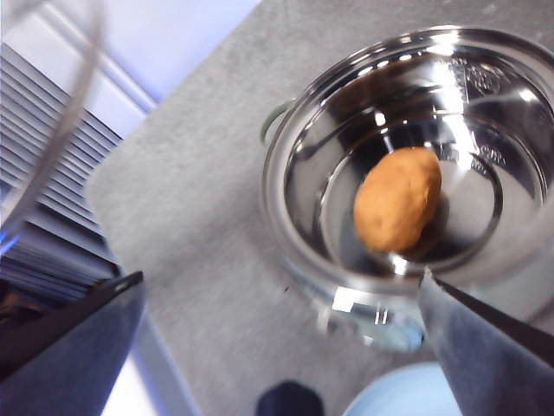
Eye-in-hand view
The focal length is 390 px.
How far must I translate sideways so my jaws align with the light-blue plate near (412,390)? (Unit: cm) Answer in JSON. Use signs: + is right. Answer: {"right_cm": 10.5}
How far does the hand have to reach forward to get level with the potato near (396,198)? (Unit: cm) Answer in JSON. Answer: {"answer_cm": 17.6}
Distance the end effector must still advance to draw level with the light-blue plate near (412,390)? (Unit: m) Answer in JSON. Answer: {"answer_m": 0.128}
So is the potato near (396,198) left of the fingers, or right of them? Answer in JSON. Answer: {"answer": "right"}
